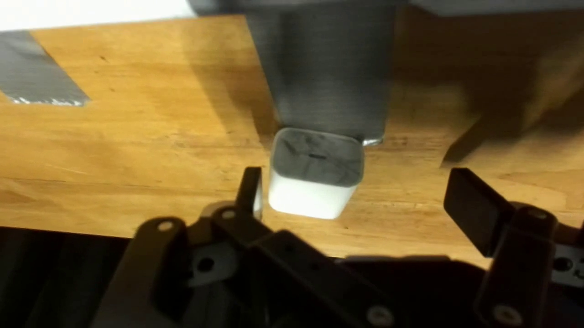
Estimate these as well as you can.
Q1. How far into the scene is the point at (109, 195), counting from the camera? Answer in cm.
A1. About 27.7 cm.

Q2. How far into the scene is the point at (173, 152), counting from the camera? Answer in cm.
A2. About 19.7 cm.

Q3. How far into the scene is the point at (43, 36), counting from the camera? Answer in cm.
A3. About 12.9 cm.

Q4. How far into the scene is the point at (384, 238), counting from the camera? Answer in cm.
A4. About 28.1 cm.

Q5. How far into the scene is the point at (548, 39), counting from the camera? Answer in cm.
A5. About 10.3 cm.

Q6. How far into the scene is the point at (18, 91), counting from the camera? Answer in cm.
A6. About 16.3 cm.

